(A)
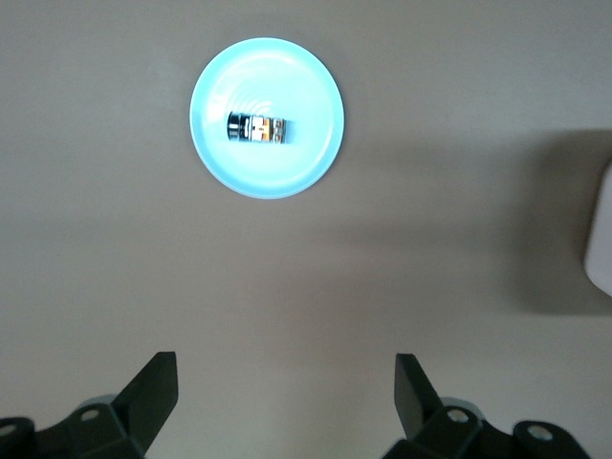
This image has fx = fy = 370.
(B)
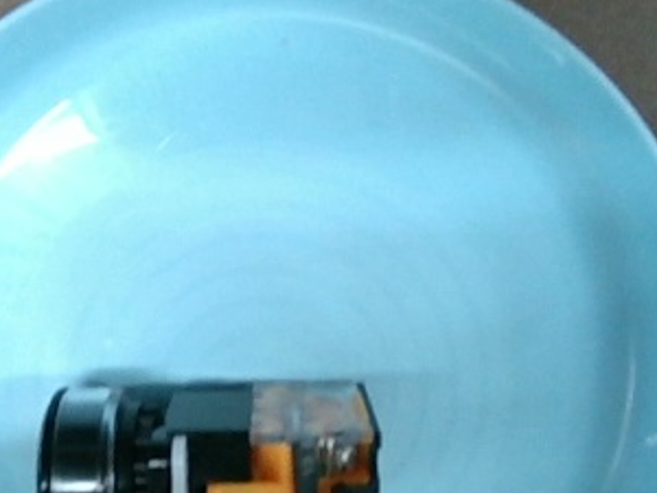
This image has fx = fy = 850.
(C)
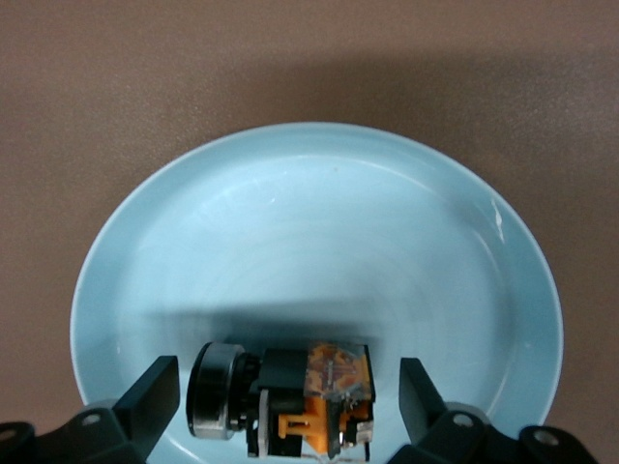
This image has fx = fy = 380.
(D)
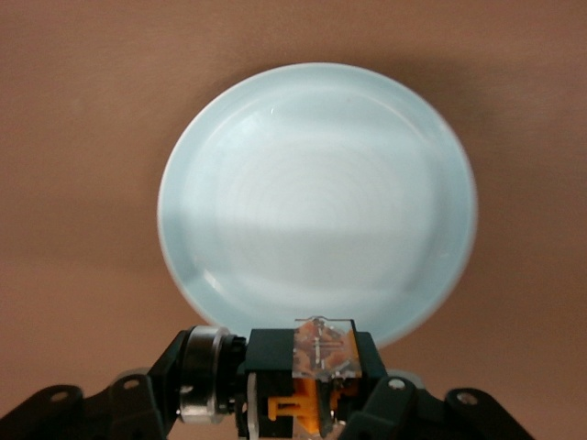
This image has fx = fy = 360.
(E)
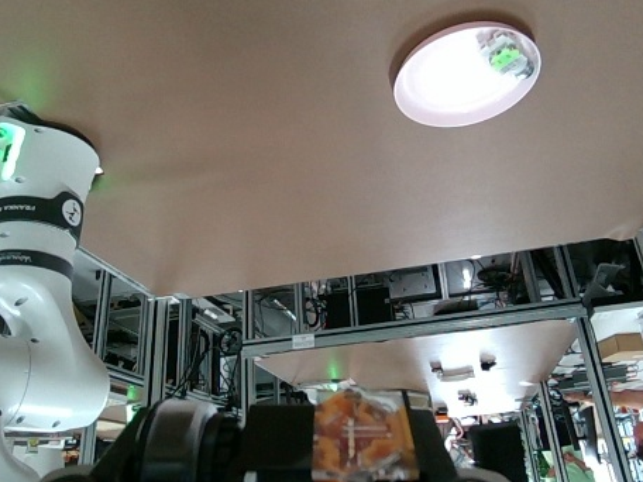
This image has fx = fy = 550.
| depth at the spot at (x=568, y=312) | 188 centimeters. |
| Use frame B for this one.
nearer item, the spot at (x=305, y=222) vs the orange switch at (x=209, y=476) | The orange switch at (x=209, y=476). |
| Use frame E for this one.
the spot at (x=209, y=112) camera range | 75 centimeters. |
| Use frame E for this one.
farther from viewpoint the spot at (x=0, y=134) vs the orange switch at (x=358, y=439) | The spot at (x=0, y=134). |
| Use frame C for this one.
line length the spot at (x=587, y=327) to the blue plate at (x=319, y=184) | 13 centimeters. |
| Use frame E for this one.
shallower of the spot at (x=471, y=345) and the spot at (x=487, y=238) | The spot at (x=487, y=238). |
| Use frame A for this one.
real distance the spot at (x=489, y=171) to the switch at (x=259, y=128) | 30 centimeters. |
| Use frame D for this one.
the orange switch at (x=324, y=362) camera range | 12 centimeters. |
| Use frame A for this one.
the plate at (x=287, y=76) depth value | 44 centimeters. |
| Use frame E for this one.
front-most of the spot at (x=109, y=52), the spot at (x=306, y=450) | The spot at (x=306, y=450). |
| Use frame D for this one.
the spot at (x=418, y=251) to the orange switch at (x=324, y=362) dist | 13 centimeters. |
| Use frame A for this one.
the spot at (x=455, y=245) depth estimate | 50 centimeters. |
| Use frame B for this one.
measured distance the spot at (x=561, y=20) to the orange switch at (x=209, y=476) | 11 centimeters. |
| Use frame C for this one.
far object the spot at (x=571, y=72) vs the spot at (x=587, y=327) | The spot at (x=587, y=327). |
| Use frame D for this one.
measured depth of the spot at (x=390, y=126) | 20 centimeters. |
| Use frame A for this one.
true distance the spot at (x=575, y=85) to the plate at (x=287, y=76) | 35 centimeters. |
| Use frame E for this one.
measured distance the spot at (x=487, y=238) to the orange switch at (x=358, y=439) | 111 centimeters. |
